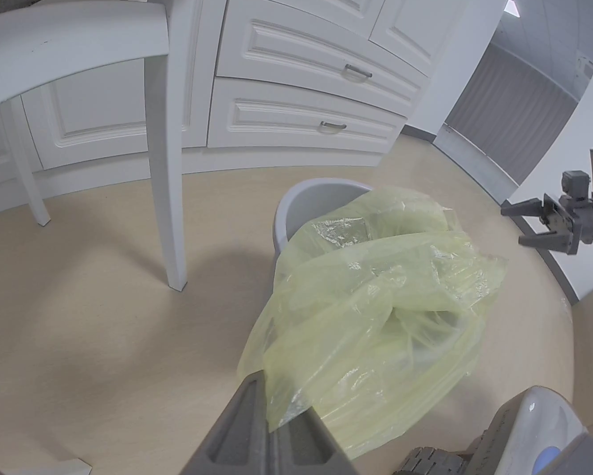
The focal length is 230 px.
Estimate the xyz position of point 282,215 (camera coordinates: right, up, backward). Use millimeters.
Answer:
(-12, 19, -201)

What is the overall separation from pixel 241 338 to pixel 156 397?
15.9cm

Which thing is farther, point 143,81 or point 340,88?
point 340,88

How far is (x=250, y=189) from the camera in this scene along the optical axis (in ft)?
2.036

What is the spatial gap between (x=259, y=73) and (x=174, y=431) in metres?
0.695

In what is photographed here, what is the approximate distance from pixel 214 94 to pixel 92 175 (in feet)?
1.141

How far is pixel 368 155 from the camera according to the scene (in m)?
0.946

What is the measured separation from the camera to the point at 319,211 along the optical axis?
30.5 centimetres

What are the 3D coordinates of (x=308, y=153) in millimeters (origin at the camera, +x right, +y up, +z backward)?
(42, 284, -769)

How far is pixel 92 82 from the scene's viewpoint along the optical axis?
0.946 ft

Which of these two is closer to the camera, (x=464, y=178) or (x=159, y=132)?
(x=159, y=132)

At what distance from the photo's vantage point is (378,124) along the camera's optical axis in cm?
81.4

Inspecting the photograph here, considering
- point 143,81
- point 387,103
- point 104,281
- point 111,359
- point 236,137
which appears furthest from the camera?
point 387,103

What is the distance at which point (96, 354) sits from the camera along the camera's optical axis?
23.7 centimetres

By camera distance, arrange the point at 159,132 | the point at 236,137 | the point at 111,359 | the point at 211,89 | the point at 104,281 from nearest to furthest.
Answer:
the point at 159,132
the point at 111,359
the point at 104,281
the point at 211,89
the point at 236,137

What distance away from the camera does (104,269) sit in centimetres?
32.7

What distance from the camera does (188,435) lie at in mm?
219

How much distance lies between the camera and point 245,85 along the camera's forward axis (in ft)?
1.574

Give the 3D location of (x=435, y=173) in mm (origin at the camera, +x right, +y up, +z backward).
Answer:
(935, 434, -1427)

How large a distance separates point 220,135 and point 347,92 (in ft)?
1.296

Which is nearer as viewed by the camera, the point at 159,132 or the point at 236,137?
the point at 159,132

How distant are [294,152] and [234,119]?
247 millimetres

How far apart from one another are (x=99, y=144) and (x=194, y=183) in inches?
9.95
